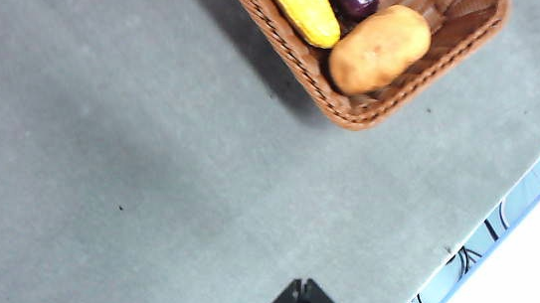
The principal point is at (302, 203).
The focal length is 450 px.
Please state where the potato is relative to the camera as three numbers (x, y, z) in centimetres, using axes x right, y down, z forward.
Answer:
[7.9, -15.0, 42.4]
